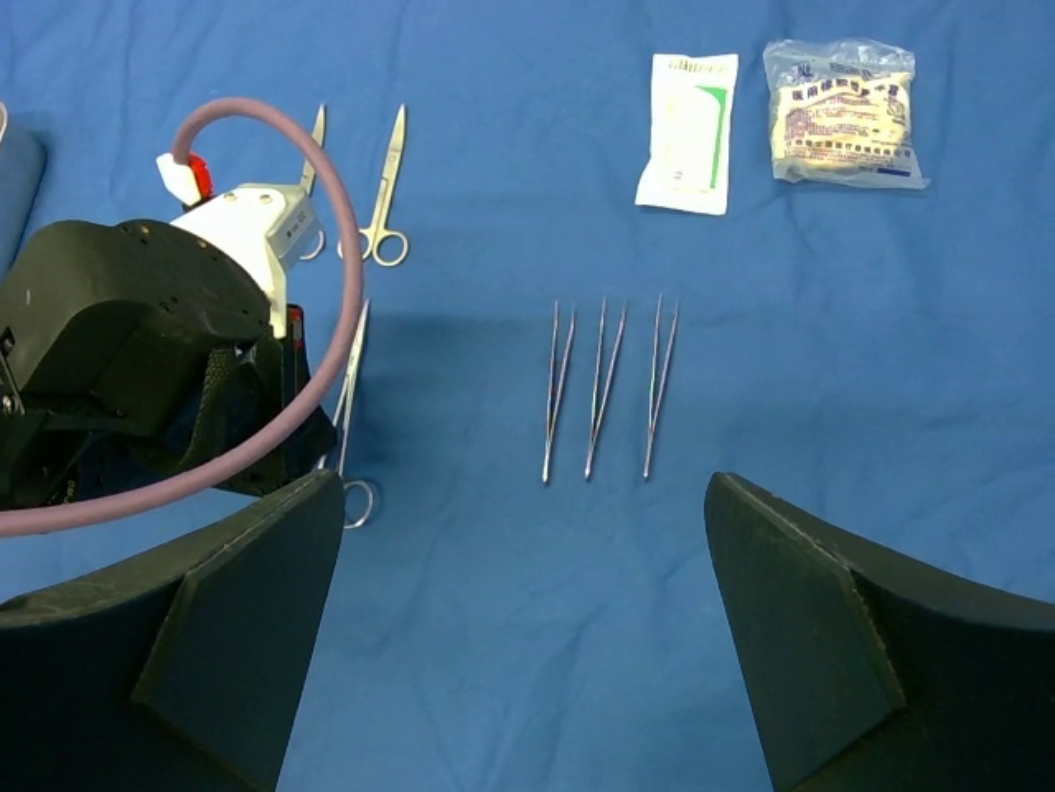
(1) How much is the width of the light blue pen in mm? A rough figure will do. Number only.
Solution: no light blue pen visible
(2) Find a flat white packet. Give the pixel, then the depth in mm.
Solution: (686, 134), 450 millimeters
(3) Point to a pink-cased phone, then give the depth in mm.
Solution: no pink-cased phone in this image
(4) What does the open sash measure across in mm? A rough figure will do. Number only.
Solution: not found
